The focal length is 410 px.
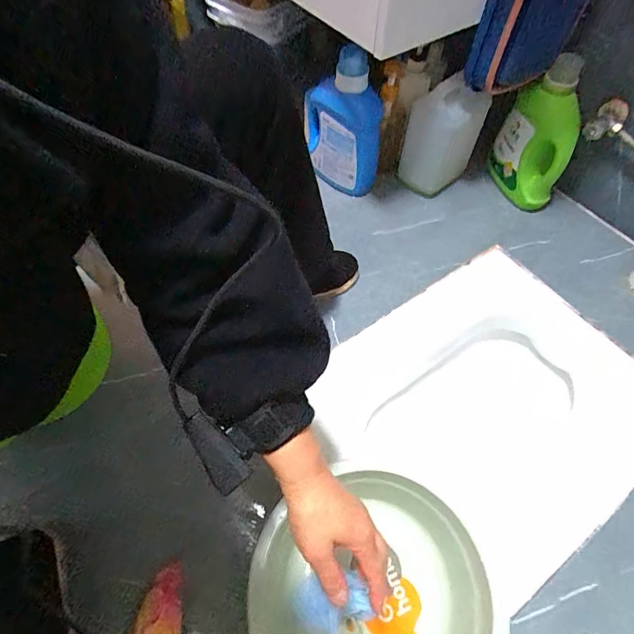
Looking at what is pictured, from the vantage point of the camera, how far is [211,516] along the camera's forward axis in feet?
1.90

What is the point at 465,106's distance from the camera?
0.76 metres

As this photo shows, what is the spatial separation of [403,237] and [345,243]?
0.404 ft

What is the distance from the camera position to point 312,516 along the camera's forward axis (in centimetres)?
34.4

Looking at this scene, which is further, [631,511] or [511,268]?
[511,268]

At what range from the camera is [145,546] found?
1.783 feet

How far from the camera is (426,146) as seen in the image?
83.8 centimetres

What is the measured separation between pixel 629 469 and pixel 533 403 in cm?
15.8

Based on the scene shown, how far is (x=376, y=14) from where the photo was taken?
54.5 centimetres

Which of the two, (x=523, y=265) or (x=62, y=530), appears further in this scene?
(x=523, y=265)

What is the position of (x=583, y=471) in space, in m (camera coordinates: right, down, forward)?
(0.412, 0.240, 0.641)

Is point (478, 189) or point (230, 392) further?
point (478, 189)

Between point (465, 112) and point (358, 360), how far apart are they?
0.50 metres

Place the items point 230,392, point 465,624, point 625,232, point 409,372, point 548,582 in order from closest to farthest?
point 230,392 < point 465,624 < point 548,582 < point 409,372 < point 625,232

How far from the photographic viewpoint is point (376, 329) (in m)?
0.77

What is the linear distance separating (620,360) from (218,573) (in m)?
0.73

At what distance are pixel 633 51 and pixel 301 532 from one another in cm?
89.1

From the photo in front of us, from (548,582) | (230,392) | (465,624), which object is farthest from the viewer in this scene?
(548,582)

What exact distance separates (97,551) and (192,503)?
12.3 centimetres

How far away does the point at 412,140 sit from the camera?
33.20 inches

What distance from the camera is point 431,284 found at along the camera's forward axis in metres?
0.80

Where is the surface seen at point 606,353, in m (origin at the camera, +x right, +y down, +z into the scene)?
(0.516, 0.064, 0.737)

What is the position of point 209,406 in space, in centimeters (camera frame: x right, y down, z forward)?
(-8.8, 7.4, 34.0)
